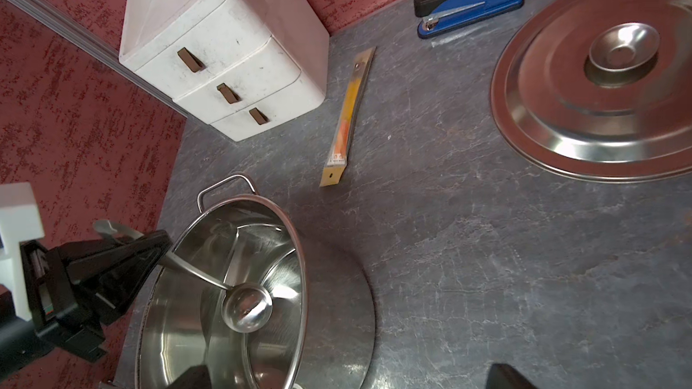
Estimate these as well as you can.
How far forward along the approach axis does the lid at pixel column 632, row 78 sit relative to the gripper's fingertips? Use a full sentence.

Depth-wise, along the approach, the lid at pixel column 632, row 78 lies in front of the fingers by 282 mm.

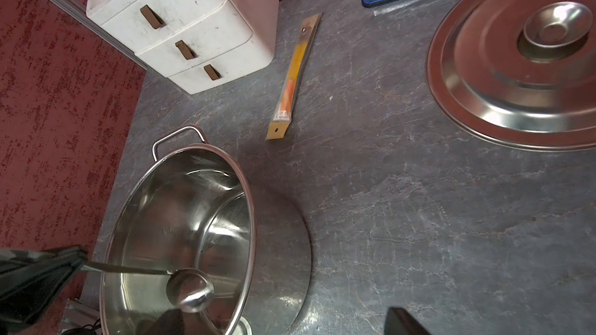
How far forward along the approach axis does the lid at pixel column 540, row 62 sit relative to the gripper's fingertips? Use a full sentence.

Depth-wise, along the approach, the lid at pixel column 540, row 62 lies in front of the fingers by 273 mm.

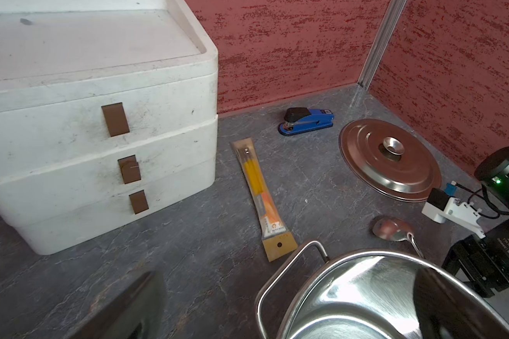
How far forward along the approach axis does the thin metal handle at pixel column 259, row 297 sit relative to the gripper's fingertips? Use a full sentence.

Depth-wise, along the approach, the thin metal handle at pixel column 259, row 297 lies in front of the fingers by 79 mm.

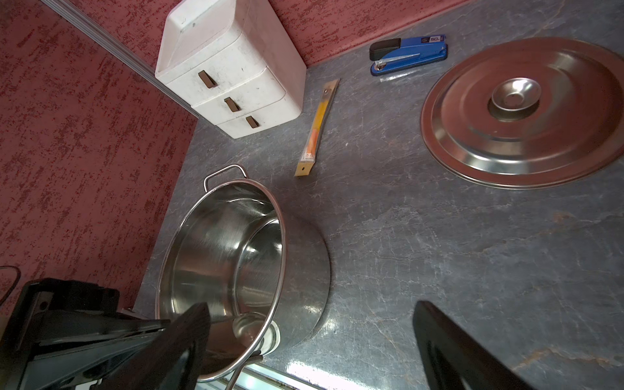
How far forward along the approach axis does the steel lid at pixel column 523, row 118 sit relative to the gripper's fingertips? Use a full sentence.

Depth-wise, along the approach, the steel lid at pixel column 523, row 118 lies in front of the fingers by 283 mm.

